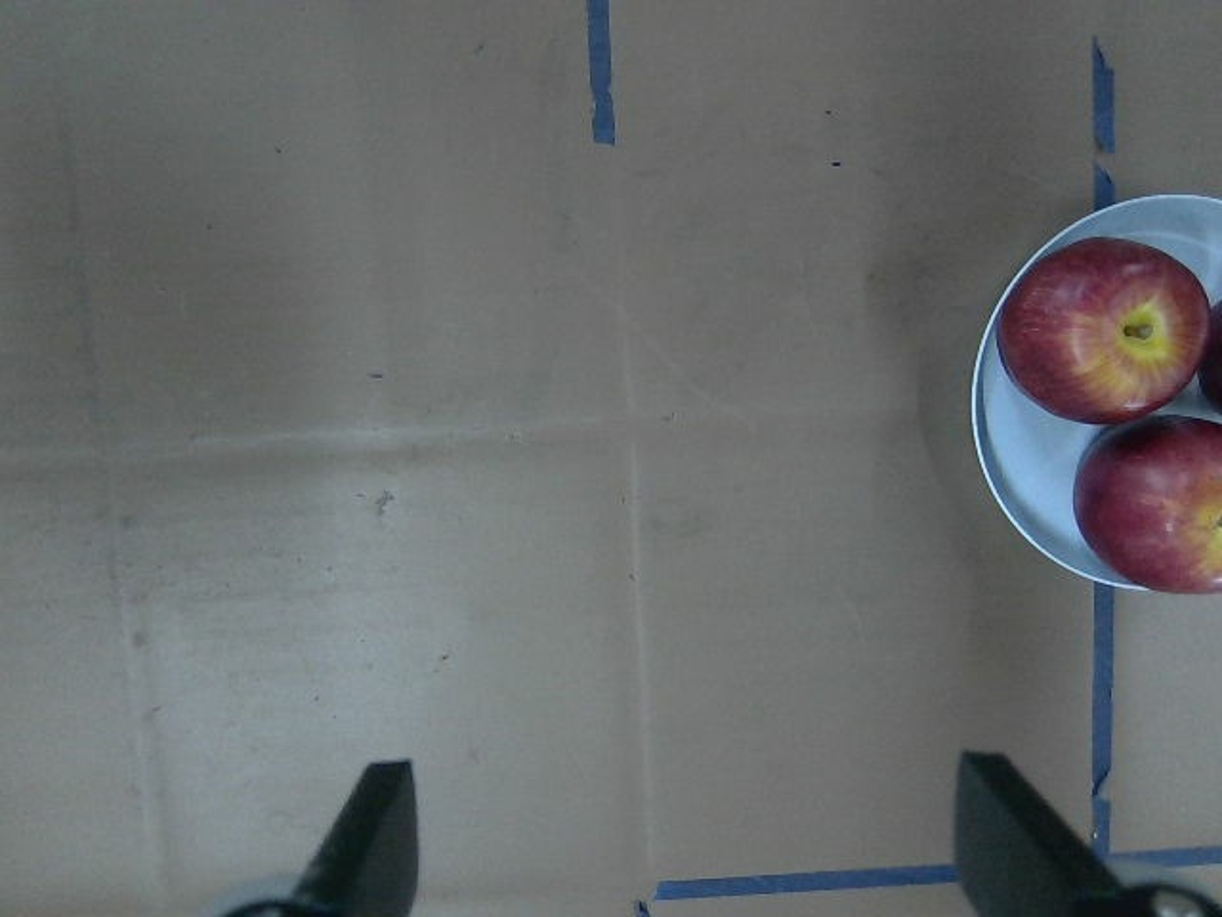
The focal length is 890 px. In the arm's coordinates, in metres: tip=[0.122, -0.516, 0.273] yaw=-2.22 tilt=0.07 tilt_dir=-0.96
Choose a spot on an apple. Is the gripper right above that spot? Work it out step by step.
Apple: pixel (1104, 323)
Spot straight below the gripper: (633, 559)
Error right in the image ≈ 0.189 m
Error up in the image ≈ 0.100 m
Image right, in the arm's axes = (cos(yaw), sin(yaw)) = (cos(-2.22), sin(-2.22)) = (-0.605, -0.797)
Image up, in the arm's axes = (-sin(yaw), cos(yaw)) = (0.797, -0.605)
Move = error right * image right + error up * image up = 0.189 * (-0.605, -0.797) + 0.100 * (0.797, -0.605) = (-0.035, -0.211) m
Target = tip + move = (0.122, -0.516) + (-0.035, -0.211) = (0.087, -0.727) m
Distance to move = sqrt((-0.035)^2 + (-0.211)^2) = 0.214 m
Lined up (within 0.02 m)? 0.214 >= 0.02, so no
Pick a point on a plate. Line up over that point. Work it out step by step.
Plate: pixel (1028, 449)
Spot straight below the gripper: (633, 559)
Error right in the image ≈ 0.189 m
Error up in the image ≈ 0.048 m
Image right, in the arm's axes = (cos(yaw), sin(yaw)) = (cos(-2.22), sin(-2.22)) = (-0.605, -0.797)
Image up, in the arm's axes = (-sin(yaw), cos(yaw)) = (0.797, -0.605)
Move = error right * image right + error up * image up = 0.189 * (-0.605, -0.797) + 0.048 * (0.797, -0.605) = (-0.076, -0.180) m
Target = tip + move = (0.122, -0.516) + (-0.076, -0.180) = (0.046, -0.696) m
Distance to move = sqrt((-0.076)^2 + (-0.180)^2) = 0.195 m
Lined up before the move (within 0.02 m)? 0.195 >= 0.02, so no
